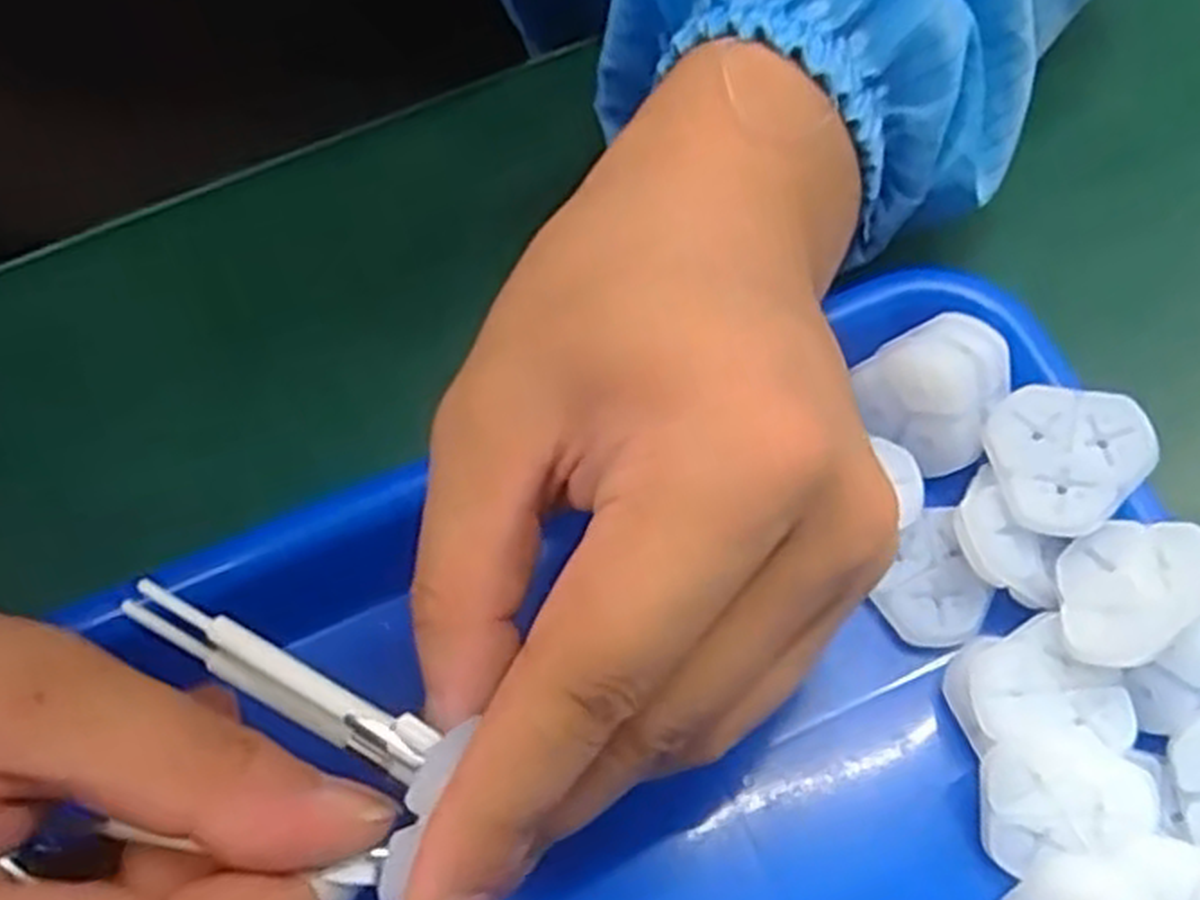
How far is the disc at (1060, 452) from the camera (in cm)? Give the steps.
Opposite edges: (985, 454), (1159, 454)
True size ≈ 4.1 cm
Apparent size = 1159 − 985 = 174 px
Focal length ≈ 1030 px
Depth = focal length × true size / apparent size = 1030 × 4.1 / 174 = 24.3 cm
